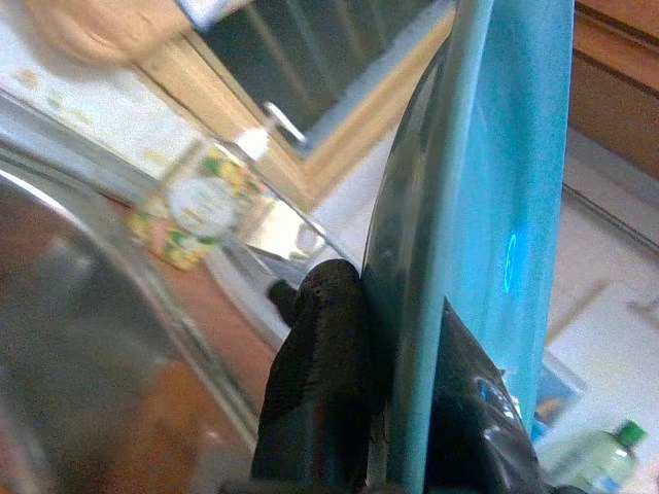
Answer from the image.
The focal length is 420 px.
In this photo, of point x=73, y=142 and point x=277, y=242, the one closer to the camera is point x=73, y=142.
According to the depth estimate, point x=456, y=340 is 7 cm from the camera.
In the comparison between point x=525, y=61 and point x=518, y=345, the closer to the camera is point x=525, y=61.
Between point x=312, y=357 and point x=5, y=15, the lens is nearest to point x=312, y=357.
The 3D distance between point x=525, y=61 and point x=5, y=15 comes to 36 cm.
